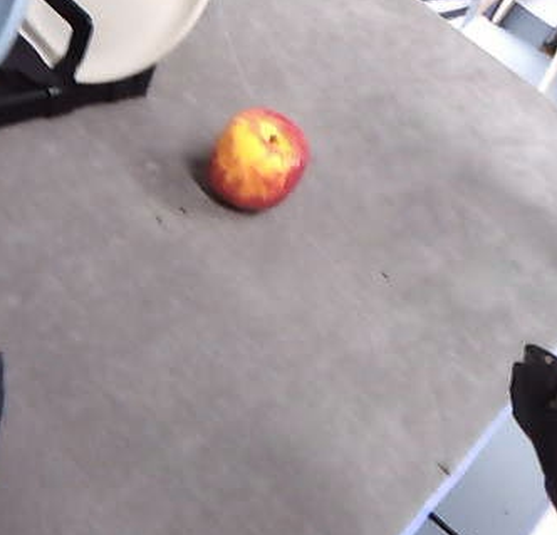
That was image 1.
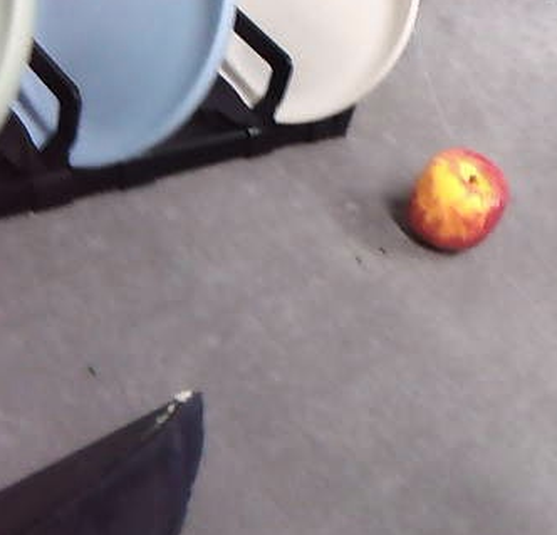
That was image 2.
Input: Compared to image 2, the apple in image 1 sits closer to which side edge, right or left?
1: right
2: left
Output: 2
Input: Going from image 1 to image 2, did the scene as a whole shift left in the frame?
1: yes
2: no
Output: 2
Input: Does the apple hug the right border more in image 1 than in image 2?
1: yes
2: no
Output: 2
